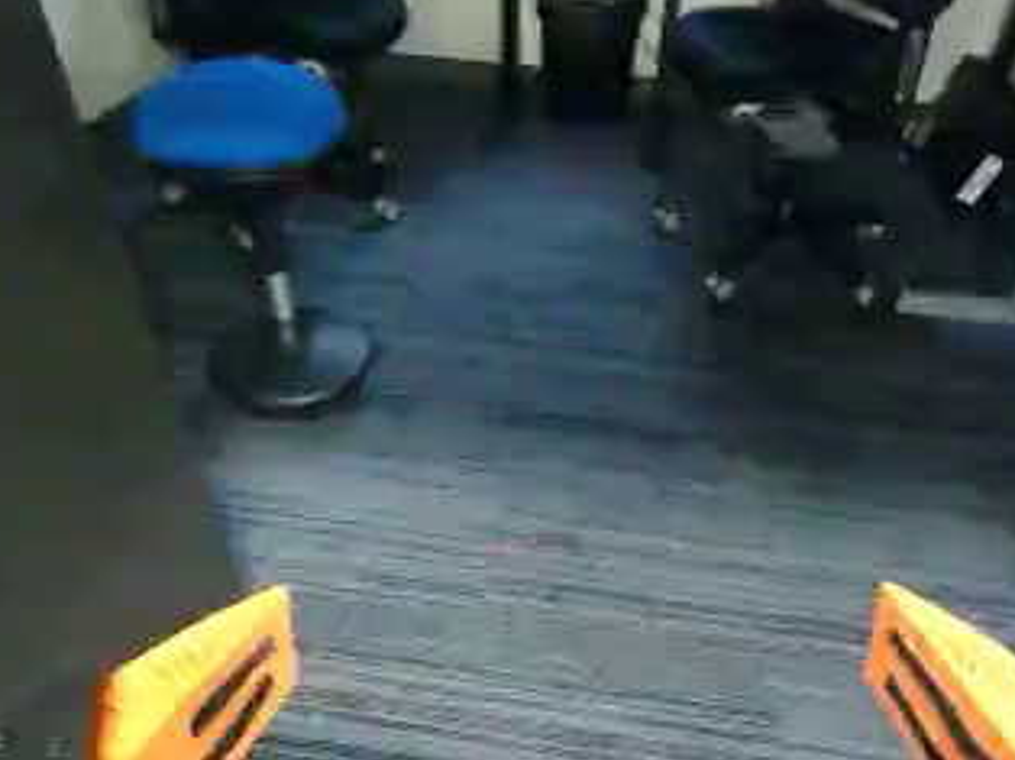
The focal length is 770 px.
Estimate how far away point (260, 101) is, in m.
1.222
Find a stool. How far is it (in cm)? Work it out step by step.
Location: (231, 134)
Opposite edges: (231, 60), (274, 413)
Span in the image = √((274 − 231)² + (413 − 60)²) = 356 px
Real span ≈ 59.4 cm
Distance from the camera = focal length × real span ÷ span in the image = 770 × 59.4 ÷ 356 = 128.5 cm
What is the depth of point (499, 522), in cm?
132.7
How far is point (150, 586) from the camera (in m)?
0.822
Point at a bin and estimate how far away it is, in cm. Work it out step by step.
Location: (589, 21)
Opposite edges: (544, 50), (635, 50)
Span in the image = 635 − 544 = 91 px
Real span ≈ 30.9 cm
Distance from the camera = focal length × real span ÷ span in the image = 770 × 30.9 ÷ 91 = 261.5 cm
